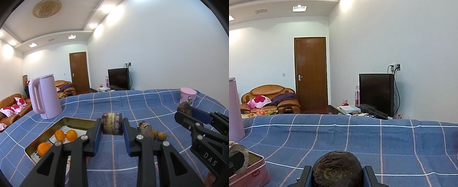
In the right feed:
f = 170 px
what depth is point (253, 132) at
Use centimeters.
around 51.0 centimeters
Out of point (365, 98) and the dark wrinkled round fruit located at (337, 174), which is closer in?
the dark wrinkled round fruit located at (337, 174)
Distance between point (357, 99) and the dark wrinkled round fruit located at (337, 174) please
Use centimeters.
around 245.4 centimeters
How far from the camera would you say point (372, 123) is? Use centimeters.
around 44.2 centimeters
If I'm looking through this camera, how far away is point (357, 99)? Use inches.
around 100.1 inches
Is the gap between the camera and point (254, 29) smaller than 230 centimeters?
no
